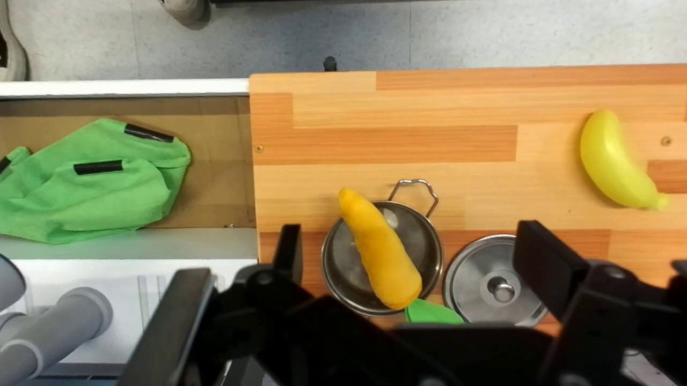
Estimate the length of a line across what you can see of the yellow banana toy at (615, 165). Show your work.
Real size ~ 8.5 cm
Endpoints: (587, 121), (642, 207)
Size in the image = sqrt((642 - 587)**2 + (207 - 121)**2) = 102 px
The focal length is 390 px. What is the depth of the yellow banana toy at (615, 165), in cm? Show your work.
Distance = focal length * real size / size in the image = 390 * 8.5 / 102 = 32.5 cm
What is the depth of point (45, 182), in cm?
43.3
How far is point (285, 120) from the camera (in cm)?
34.1
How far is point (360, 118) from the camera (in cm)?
33.8
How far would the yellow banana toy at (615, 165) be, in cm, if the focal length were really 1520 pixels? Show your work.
Distance = focal length * real size / size in the image = 1520 * 8.5 / 102 = 126.7 cm
